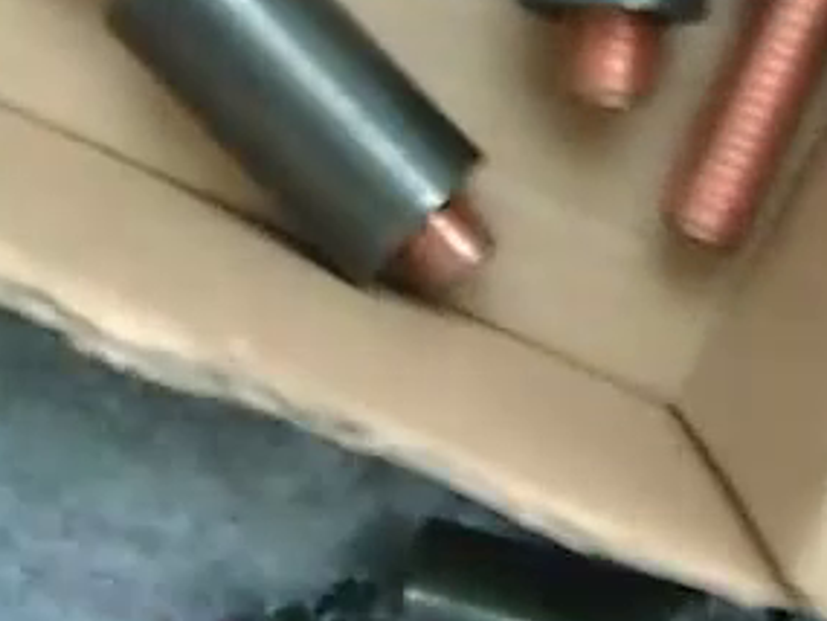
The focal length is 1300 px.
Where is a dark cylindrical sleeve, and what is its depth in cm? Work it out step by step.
Position in the image: (221, 10)
Edge pixels: (225, 143), (356, 20)
Apparent size = √((356 - 225)² + (143 - 20)²) = 180 px
True size ≈ 1.6 cm
Distance from the camera = focal length · true size / apparent size = 1300 · 1.6 / 180 = 11.6 cm
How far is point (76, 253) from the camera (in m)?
0.097
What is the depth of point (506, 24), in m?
0.132
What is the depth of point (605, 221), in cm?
13.5
